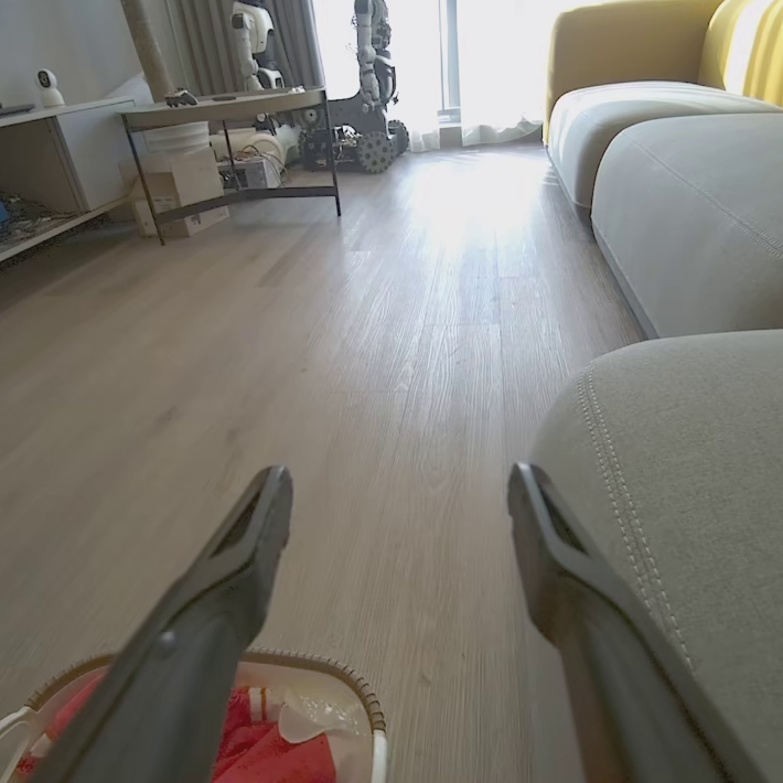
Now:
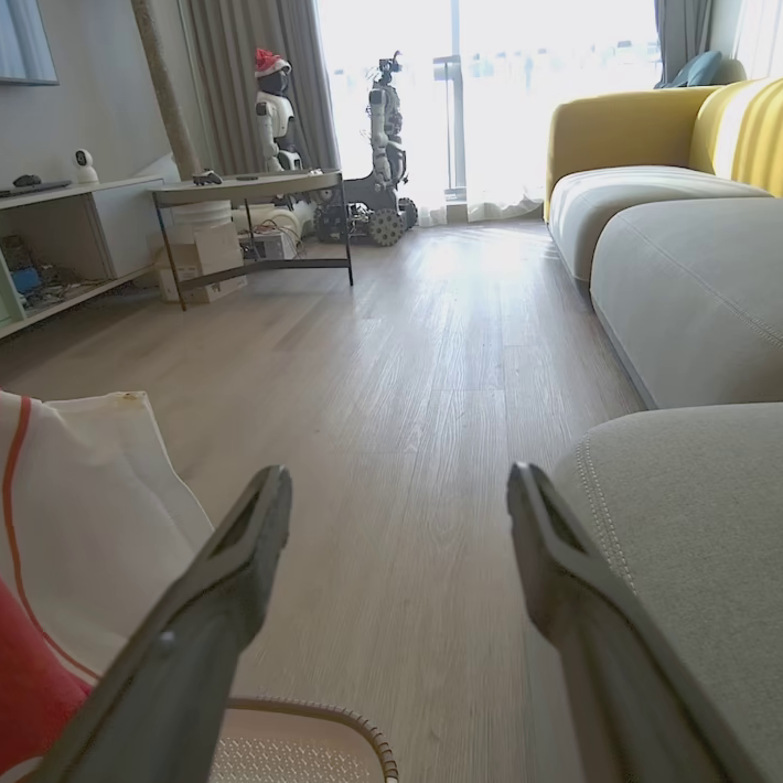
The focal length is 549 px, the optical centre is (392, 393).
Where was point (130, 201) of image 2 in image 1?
[99, 125]
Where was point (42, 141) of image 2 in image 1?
[0, 61]
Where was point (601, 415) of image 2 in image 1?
[601, 348]
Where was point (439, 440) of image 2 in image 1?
[431, 378]
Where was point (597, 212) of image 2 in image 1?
[599, 131]
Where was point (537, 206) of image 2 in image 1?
[536, 128]
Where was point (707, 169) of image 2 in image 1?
[717, 84]
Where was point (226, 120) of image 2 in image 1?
[201, 34]
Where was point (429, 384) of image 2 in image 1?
[420, 318]
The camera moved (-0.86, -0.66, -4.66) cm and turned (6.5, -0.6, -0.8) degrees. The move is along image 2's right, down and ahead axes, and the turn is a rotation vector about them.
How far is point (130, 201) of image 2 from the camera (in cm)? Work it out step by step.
Match in image 1: (99, 125)
Lens distortion: small
Without the rotation = (99, 125) rotated by (-6.5, 0.6, 0.8) degrees = (123, 196)
Shift in x = 123 − 130 = -7 px, too small to triangulate
Depth ≈ 220.1 cm
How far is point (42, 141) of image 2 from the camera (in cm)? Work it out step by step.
Match in image 1: (0, 61)
Lens distortion: too large to triangulate
Depth ≈ 224.0 cm
